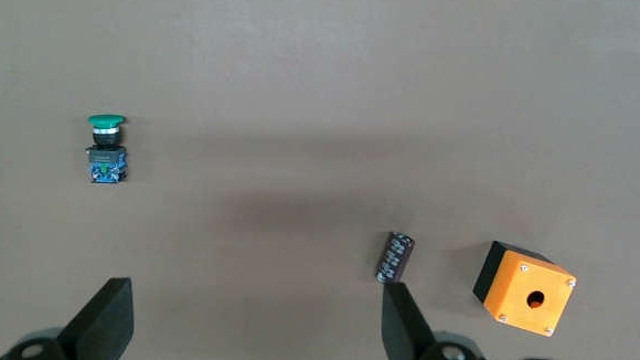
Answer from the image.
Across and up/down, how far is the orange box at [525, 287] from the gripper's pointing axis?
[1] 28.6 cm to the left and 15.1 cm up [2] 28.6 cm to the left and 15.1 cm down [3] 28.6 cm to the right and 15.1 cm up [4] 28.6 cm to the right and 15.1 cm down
4
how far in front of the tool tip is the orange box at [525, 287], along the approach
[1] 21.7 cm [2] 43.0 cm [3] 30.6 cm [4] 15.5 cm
3
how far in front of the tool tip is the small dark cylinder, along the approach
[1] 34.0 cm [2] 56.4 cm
1
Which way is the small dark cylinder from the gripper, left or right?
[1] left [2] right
2
